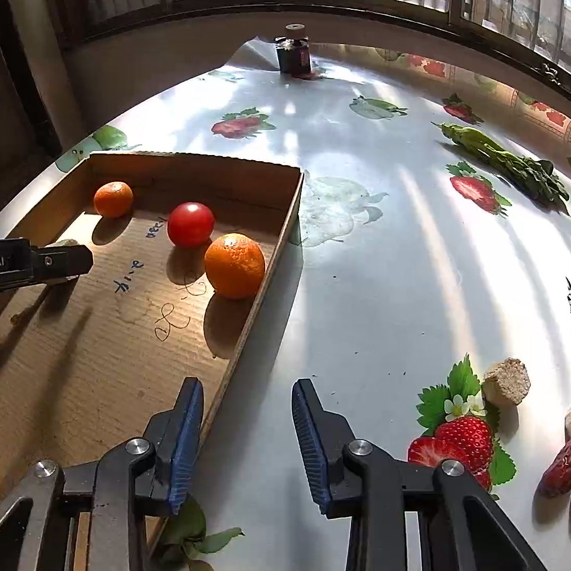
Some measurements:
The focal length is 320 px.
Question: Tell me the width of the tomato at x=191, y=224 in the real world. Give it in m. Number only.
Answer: 0.031

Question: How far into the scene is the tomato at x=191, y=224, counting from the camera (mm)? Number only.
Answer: 191

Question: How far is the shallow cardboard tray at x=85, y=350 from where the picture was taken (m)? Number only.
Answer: 0.170

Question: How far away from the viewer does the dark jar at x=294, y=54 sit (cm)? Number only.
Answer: 40.3

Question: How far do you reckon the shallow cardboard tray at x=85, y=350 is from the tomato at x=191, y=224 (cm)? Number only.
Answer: 10.1

